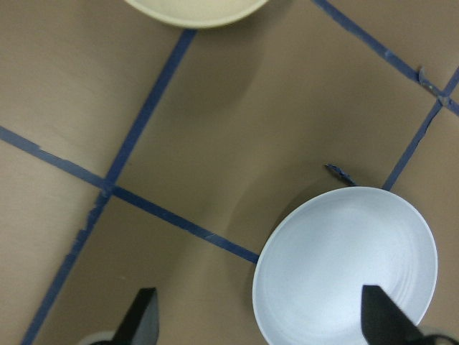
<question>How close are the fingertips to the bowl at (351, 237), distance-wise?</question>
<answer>Approximately 218 mm.</answer>
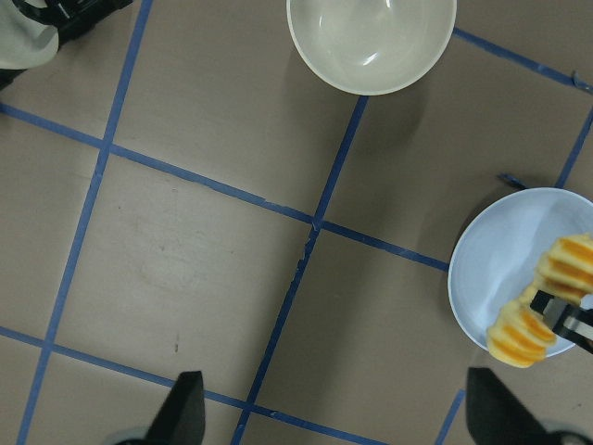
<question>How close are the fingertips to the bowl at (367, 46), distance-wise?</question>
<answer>Approximately 376 mm.</answer>
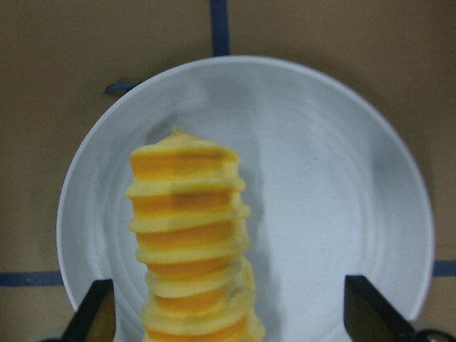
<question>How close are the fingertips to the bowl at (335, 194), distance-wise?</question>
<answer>Approximately 92 mm.</answer>
